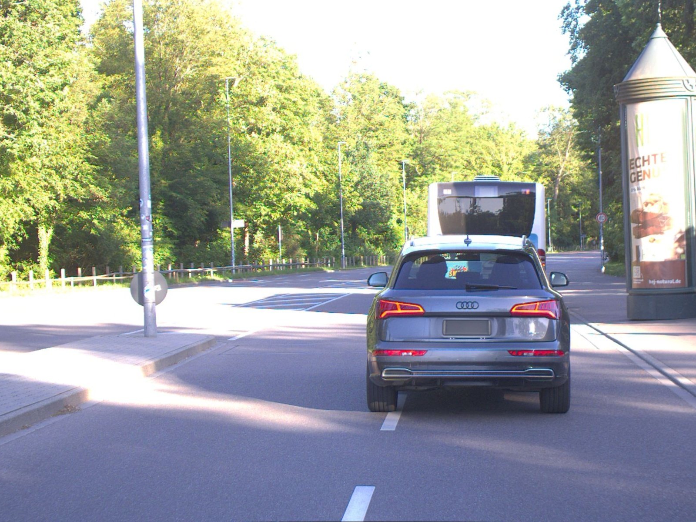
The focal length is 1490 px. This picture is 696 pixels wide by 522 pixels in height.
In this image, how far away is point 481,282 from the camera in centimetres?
1279

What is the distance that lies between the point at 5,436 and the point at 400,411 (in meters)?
3.44

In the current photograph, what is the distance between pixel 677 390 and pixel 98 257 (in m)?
62.7

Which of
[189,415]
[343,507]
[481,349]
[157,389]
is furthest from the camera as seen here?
[157,389]

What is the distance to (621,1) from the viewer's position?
5897 cm

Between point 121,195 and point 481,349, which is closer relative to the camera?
point 481,349

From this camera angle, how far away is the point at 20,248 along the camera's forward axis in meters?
69.4

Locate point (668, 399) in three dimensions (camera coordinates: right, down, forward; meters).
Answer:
(3.33, 1.43, 15.46)

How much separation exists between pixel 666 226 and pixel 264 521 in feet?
64.6

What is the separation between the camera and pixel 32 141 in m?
61.1

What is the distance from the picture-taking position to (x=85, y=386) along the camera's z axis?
1597cm

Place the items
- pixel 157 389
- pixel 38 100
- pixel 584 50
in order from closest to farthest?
pixel 157 389 → pixel 38 100 → pixel 584 50

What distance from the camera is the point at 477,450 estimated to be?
1184cm

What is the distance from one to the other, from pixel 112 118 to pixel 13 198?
8738 millimetres

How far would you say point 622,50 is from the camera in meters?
59.4

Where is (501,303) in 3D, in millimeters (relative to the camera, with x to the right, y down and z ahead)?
(1295, 353, 12533)

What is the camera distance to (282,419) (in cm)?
1387

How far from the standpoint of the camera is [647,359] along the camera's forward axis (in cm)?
2019

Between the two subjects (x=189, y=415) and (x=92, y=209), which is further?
(x=92, y=209)

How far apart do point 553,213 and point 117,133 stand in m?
42.6

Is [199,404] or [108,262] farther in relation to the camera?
[108,262]

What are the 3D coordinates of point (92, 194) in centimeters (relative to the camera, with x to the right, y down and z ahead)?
(-1176, -302, 6869)

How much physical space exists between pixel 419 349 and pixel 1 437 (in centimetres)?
350
